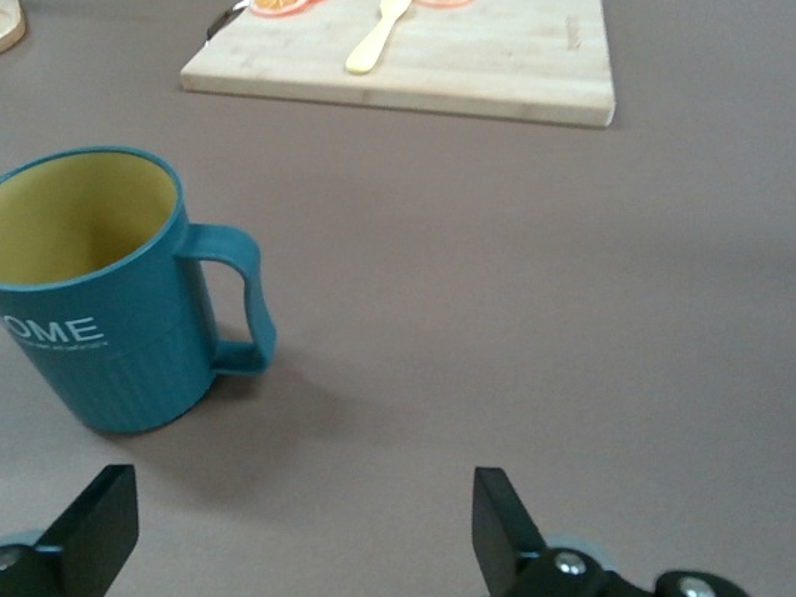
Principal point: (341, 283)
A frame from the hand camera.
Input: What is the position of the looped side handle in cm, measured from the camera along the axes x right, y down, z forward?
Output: (-4.1, -1.3, 21.2)
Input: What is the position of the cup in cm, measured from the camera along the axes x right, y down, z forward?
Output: (-11.8, -1.7, 26.0)
